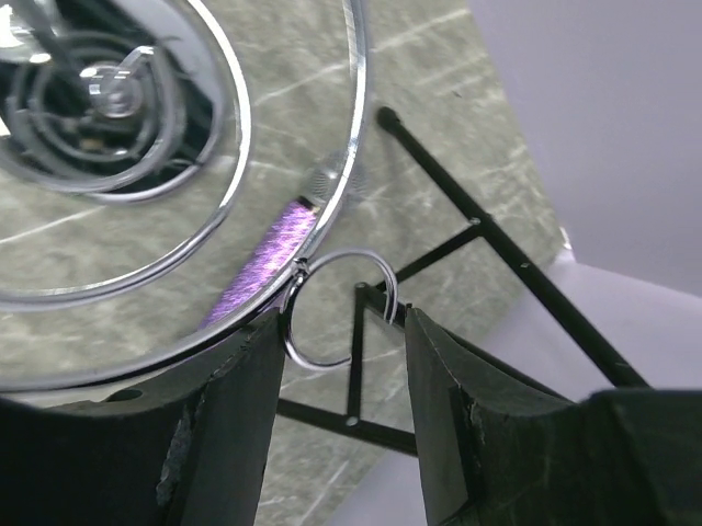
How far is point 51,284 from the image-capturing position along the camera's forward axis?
0.300m

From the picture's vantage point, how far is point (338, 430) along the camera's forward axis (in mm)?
285

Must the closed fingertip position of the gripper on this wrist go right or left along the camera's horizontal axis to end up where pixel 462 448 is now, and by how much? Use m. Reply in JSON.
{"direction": "right", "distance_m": 0.021}

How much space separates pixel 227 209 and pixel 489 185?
288mm

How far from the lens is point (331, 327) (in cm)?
42.6

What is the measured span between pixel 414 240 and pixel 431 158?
0.128 m

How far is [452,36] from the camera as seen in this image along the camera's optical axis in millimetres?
406

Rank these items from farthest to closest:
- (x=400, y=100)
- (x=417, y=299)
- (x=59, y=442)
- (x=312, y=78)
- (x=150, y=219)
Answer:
(x=417, y=299) > (x=400, y=100) > (x=312, y=78) > (x=150, y=219) > (x=59, y=442)

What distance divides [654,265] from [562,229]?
4.45 inches

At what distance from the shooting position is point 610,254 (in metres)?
0.536

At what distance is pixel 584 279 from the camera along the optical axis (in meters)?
0.572

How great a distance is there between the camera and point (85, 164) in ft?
0.941

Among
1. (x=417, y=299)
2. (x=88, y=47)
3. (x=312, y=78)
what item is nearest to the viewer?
(x=88, y=47)

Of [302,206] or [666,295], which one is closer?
[302,206]

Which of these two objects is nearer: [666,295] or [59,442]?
[59,442]

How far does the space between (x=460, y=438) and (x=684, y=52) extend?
0.376m

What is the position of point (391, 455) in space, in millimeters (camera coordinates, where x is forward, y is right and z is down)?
(519, 38, 235)

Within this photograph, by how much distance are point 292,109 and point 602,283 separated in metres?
0.448

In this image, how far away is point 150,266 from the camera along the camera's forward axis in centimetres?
32.9

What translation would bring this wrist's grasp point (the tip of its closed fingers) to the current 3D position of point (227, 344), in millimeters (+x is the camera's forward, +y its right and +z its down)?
(-44, -27, 2)

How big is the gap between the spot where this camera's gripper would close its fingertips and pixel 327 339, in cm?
28.6

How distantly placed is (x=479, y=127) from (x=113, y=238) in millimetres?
358

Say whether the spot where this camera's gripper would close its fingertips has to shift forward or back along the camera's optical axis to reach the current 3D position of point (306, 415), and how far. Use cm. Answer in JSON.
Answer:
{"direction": "forward", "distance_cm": 15.5}

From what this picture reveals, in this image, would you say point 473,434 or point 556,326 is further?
point 556,326

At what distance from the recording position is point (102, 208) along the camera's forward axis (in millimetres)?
303

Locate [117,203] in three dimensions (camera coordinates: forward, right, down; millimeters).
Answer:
(306, -173, -41)

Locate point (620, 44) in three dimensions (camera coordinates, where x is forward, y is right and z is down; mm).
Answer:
(338, 206, -171)
